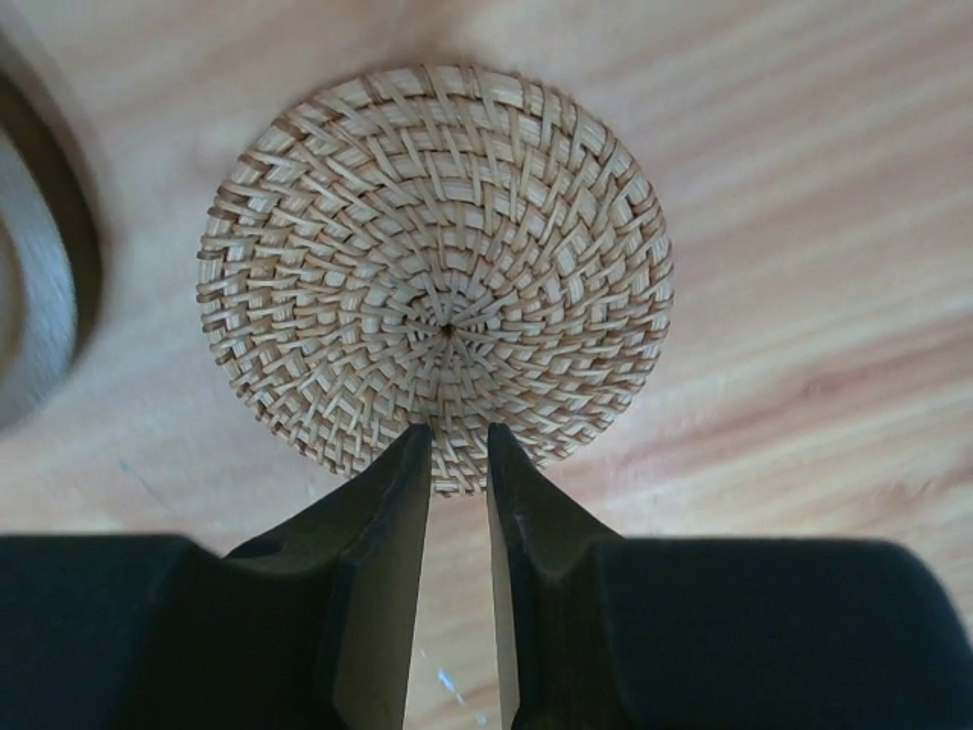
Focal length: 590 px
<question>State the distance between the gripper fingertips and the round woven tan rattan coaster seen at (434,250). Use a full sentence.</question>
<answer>The distance separating the round woven tan rattan coaster seen at (434,250) from the fingertips is 0.048 m.</answer>
